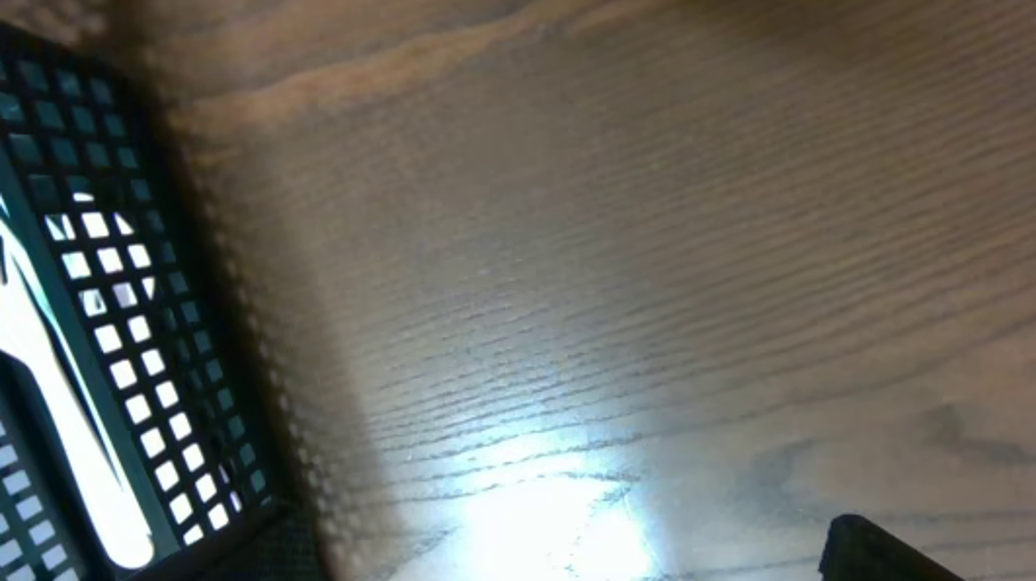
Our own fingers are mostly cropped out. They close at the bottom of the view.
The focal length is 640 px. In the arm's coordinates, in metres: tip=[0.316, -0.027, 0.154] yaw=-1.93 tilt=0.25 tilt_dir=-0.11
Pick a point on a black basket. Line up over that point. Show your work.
Black basket: pixel (57, 180)
Where the gripper would land: (589, 335)
Gap right in the image: about -0.165 m
Gap up in the image: about 0.059 m
Image right, in the arm's axes = (cos(yaw), sin(yaw)) = (cos(-1.93), sin(-1.93)) = (-0.352, -0.936)
Image up, in the arm's axes = (-sin(yaw), cos(yaw)) = (0.936, -0.352)
Move = gap right * image right + gap up * image up = -0.165 * (-0.352, -0.936) + 0.059 * (0.936, -0.352) = (0.113, 0.134) m
Target = tip + move = (0.316, -0.027) + (0.113, 0.134) = (0.429, 0.107) m
Distance to move = sqrt(0.113^2 + 0.134^2) = 0.175 m
Already lined up (within 0.02 m)? 0.175 >= 0.02, so no
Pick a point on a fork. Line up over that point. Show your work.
Fork: pixel (10, 322)
Where the gripper would land: (589, 335)
Gap right in the image: about -0.244 m
Gap up in the image: about 0.002 m
Image right, in the arm's axes = (cos(yaw), sin(yaw)) = (cos(-1.93), sin(-1.93)) = (-0.352, -0.936)
Image up, in the arm's axes = (-sin(yaw), cos(yaw)) = (0.936, -0.352)
Move = gap right * image right + gap up * image up = -0.244 * (-0.352, -0.936) + 0.002 * (0.936, -0.352) = (0.088, 0.228) m
Target = tip + move = (0.316, -0.027) + (0.088, 0.228) = (0.404, 0.201) m
Distance to move = sqrt(0.088^2 + 0.228^2) = 0.244 m
Already lined up (within 0.02 m)? 0.244 >= 0.02, so no
